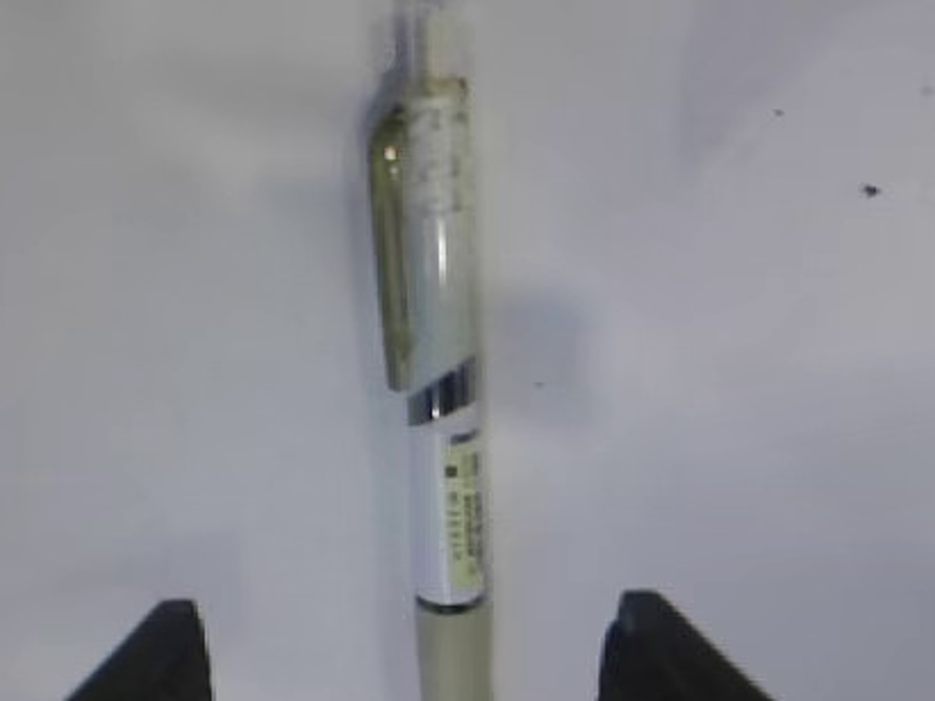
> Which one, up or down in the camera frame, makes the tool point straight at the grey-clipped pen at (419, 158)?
Up
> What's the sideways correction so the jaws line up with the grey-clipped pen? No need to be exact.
Right 5mm
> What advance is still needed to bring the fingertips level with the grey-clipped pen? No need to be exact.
66mm
